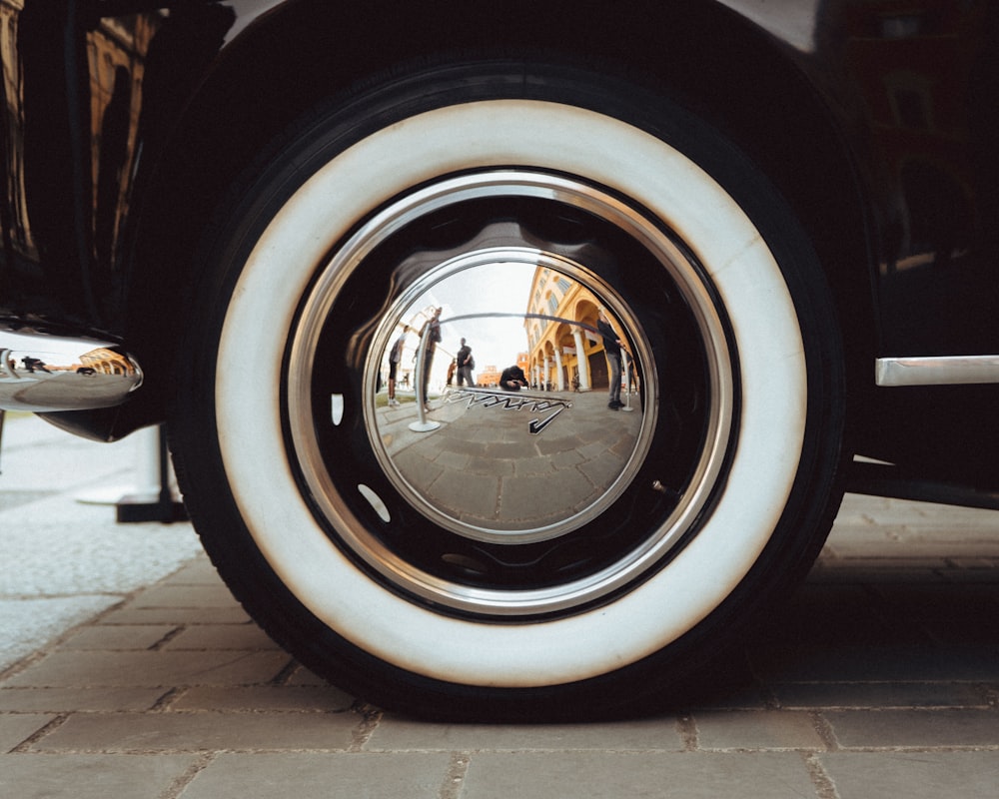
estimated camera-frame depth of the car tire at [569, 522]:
1.31 m
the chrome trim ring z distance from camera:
1.32 m
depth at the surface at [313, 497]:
1.30 m
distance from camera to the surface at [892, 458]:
1.42 m
